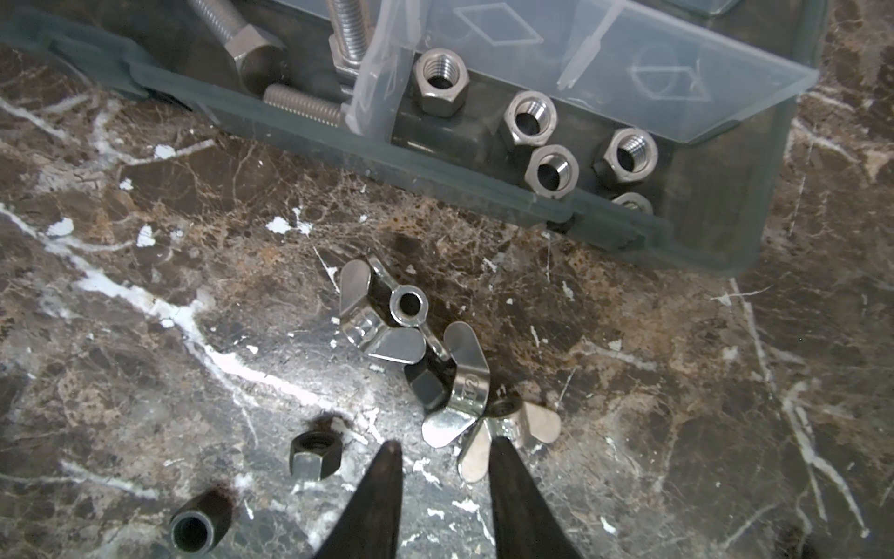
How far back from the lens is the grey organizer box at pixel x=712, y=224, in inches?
5.2 inches.

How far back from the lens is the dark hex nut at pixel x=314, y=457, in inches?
5.3 inches.

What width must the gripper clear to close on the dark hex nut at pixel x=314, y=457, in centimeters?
2.1 centimeters.

